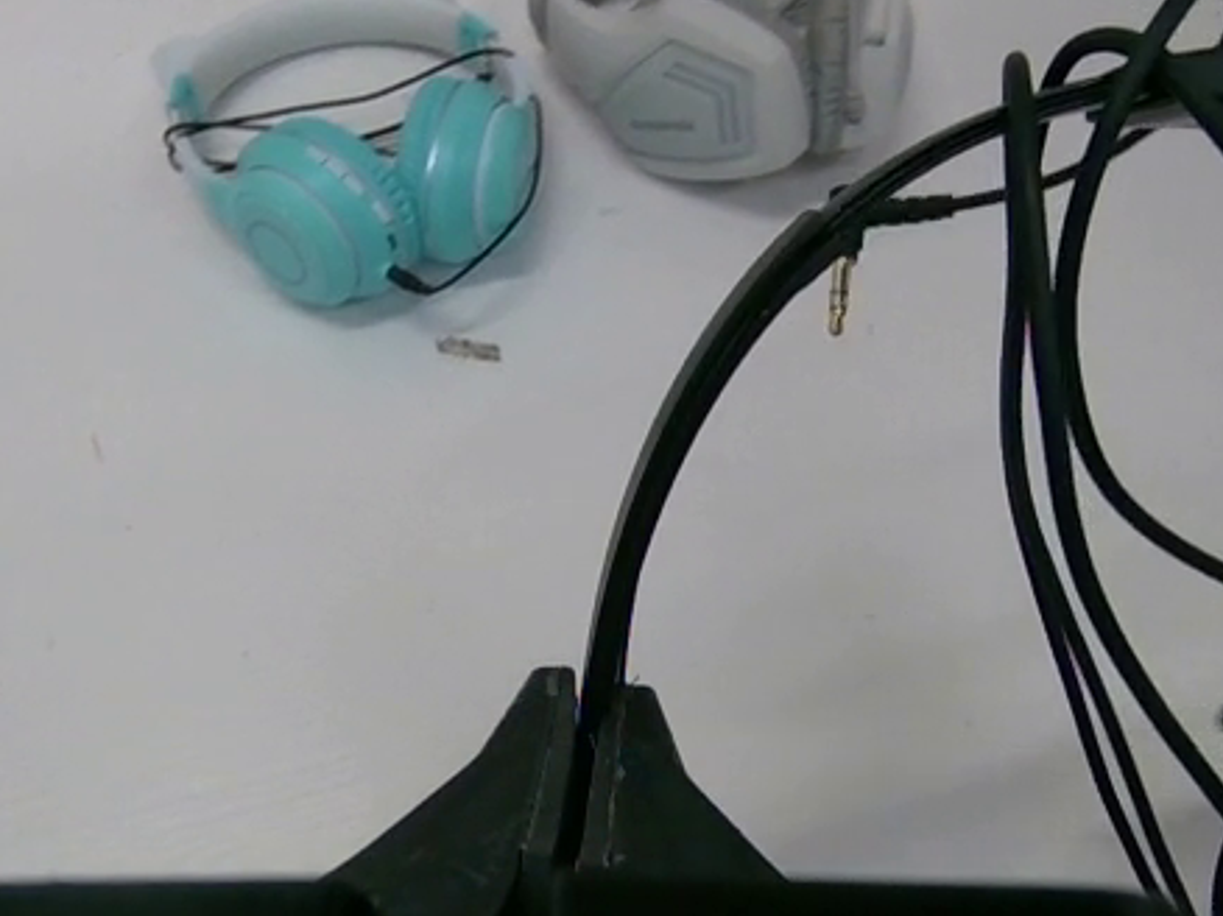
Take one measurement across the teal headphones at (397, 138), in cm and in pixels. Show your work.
Actual span ≈ 16.7 cm
Endpoints: (184, 170), (540, 118)
Span in pixels = √((540 - 184)² + (170 - 118)²) = 360 px
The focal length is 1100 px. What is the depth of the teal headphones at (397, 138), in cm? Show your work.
Depth = focal length · actual span / span in pixels = 1100 · 16.7 / 360 = 51.0 cm
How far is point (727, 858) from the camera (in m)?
0.086
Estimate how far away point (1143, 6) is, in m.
0.698
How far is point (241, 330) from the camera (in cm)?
52.0
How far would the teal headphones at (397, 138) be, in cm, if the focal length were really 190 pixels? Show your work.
Depth = focal length · actual span / span in pixels = 190 · 16.7 / 360 = 8.8 cm
